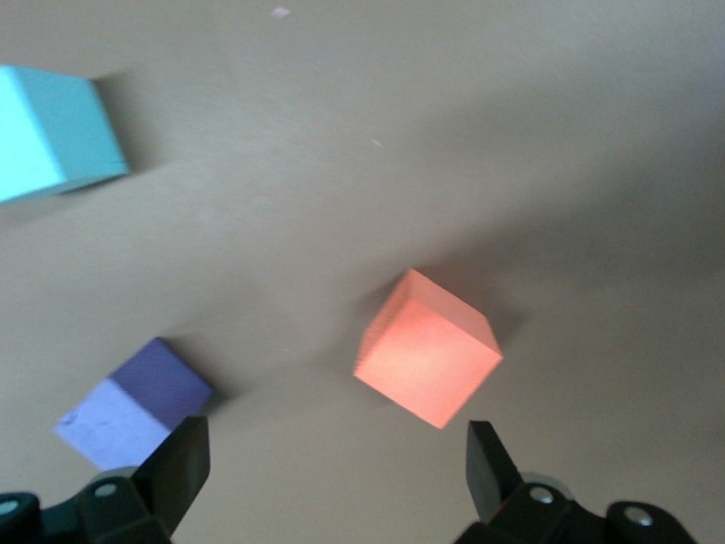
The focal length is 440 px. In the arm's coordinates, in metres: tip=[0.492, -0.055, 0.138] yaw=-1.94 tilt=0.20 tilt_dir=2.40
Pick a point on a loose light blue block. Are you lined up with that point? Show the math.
Loose light blue block: pixel (52, 130)
Going straight down, the gripper lands at: (366, 308)
Error right in the image: about -0.161 m
Error up in the image: about 0.119 m
Image right, in the arm's axes = (cos(yaw), sin(yaw)) = (cos(-1.94), sin(-1.94)) = (-0.361, -0.933)
Image up, in the arm's axes = (-sin(yaw), cos(yaw)) = (0.933, -0.361)
Move = error right * image right + error up * image up = -0.161 * (-0.361, -0.933) + 0.119 * (0.933, -0.361) = (0.169, 0.107) m
New position = tip + move = (0.492, -0.055) + (0.169, 0.107) = (0.661, 0.052) m
Length of the move = sqrt(0.169^2 + 0.107^2) = 0.200 m
Lined up (within 0.02 m)? 0.200 >= 0.02, so no
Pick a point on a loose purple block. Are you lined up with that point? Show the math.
Loose purple block: pixel (133, 402)
Going straight down, the gripper lands at: (366, 308)
Error right in the image: about -0.143 m
Error up in the image: about -0.044 m
Image right, in the arm's axes = (cos(yaw), sin(yaw)) = (cos(-1.94), sin(-1.94)) = (-0.361, -0.933)
Image up, in the arm's axes = (-sin(yaw), cos(yaw)) = (0.933, -0.361)
Move = error right * image right + error up * image up = -0.143 * (-0.361, -0.933) + (-0.044) * (0.933, -0.361) = (0.011, 0.149) m
New position = tip + move = (0.492, -0.055) + (0.011, 0.149) = (0.503, 0.094) m
Length of the move = sqrt(0.011^2 + 0.149^2) = 0.149 m
Lined up (within 0.02 m)? 0.149 >= 0.02, so no
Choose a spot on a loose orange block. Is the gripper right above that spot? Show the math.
Loose orange block: pixel (428, 349)
Going straight down, the gripper lands at: (366, 308)
Error right in the image: about 0.040 m
Error up in the image: about -0.003 m
Image right, in the arm's axes = (cos(yaw), sin(yaw)) = (cos(-1.94), sin(-1.94)) = (-0.361, -0.933)
Image up, in the arm's axes = (-sin(yaw), cos(yaw)) = (0.933, -0.361)
Move = error right * image right + error up * image up = 0.040 * (-0.361, -0.933) + (-0.003) * (0.933, -0.361) = (-0.017, -0.036) m
New position = tip + move = (0.492, -0.055) + (-0.017, -0.036) = (0.475, -0.091) m
Length of the move = sqrt((-0.017)^2 + (-0.036)^2) = 0.040 m
Lined up (within 0.02 m)? 0.040 >= 0.02, so no
